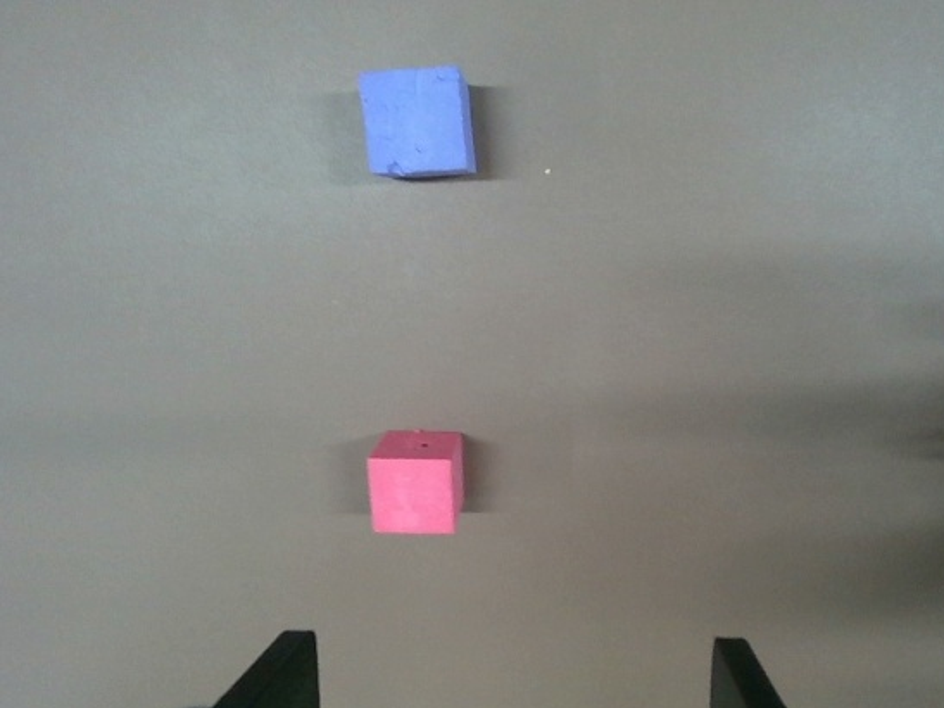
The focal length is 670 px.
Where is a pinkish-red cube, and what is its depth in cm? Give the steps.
Location: (416, 467)
Endpoints: (415, 430), (415, 532)
Apparent size = 532 - 430 = 102 px
True size ~ 8.0 cm
Distance = focal length * true size / apparent size = 670 * 8.0 / 102 = 52.5 cm
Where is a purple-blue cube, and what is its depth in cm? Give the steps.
Location: (416, 107)
Endpoints: (366, 128), (469, 118)
Apparent size = sqrt((469 - 366)**2 + (128 - 118)**2) = 103 px
True size ~ 6.4 cm
Distance = focal length * true size / apparent size = 670 * 6.4 / 103 = 41.6 cm
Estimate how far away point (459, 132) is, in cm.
41.1
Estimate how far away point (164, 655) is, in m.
0.590
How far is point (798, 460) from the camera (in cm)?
54.3
